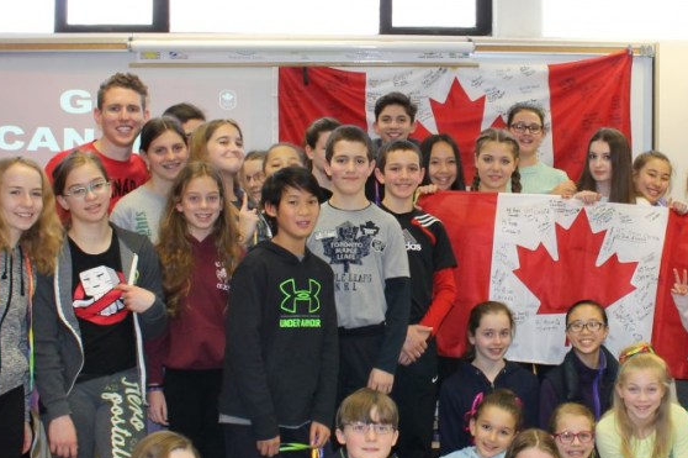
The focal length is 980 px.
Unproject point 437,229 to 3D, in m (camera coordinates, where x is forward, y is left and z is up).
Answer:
(3.83, -0.37, 0.00)

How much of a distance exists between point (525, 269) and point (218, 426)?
58.4 inches

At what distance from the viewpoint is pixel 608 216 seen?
13.8ft

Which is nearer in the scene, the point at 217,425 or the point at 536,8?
the point at 217,425

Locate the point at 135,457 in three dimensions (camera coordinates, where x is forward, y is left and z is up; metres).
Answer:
(2.66, 0.54, -0.60)

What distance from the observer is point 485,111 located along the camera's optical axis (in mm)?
6055

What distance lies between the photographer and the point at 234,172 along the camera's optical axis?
3880mm

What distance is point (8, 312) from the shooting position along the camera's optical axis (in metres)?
2.99

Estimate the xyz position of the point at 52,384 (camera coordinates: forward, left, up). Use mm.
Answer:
(3199, 896, -482)

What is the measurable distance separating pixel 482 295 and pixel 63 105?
3.29m

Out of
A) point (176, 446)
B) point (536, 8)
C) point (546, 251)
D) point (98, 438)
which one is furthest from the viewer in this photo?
point (536, 8)

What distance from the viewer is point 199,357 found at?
3.48 m

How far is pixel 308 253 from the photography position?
340cm

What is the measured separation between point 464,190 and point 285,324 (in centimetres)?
138

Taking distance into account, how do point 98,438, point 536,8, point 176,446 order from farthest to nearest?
point 536,8 > point 98,438 > point 176,446

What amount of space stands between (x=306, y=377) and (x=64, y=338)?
0.77 meters

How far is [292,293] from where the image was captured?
3303 mm

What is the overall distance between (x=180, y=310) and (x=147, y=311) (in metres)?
0.19

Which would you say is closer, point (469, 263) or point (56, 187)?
point (56, 187)

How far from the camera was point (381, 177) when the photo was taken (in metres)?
4.01

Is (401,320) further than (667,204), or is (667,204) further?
(667,204)

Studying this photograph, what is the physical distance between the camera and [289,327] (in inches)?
130

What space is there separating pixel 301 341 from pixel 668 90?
3.83m
